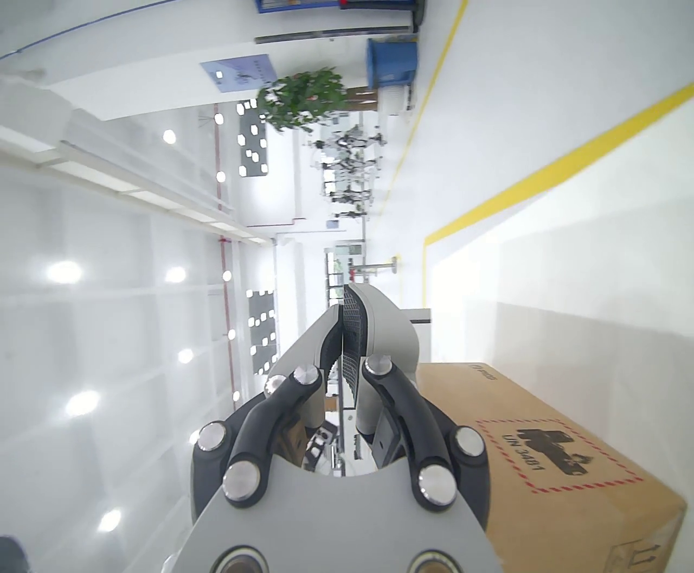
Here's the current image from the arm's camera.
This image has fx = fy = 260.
### Q: distance between the point at x=494, y=114 and the point at x=470, y=205?
[A] 1.03 m [B] 0.54 m
B

### Is the point at x=246, y=76 less than 4 m from the camera?
[A] No [B] Yes
B

### Let me know the depth of the point at x=128, y=61.
[A] 2.47 m [B] 1.45 m [C] 0.86 m
A

### Which object lies further away from the lens, the point at x=494, y=114 or the point at x=470, y=205?
[A] the point at x=494, y=114 [B] the point at x=470, y=205
B

### Which one is farther, camera-wise: the point at x=540, y=89 or the point at x=149, y=62?
[A] the point at x=540, y=89 [B] the point at x=149, y=62
B

### Please determine how far apart the point at x=149, y=62 and the point at x=246, y=76 are.
[A] 0.70 m [B] 0.98 m [C] 1.39 m [D] 0.49 m
B

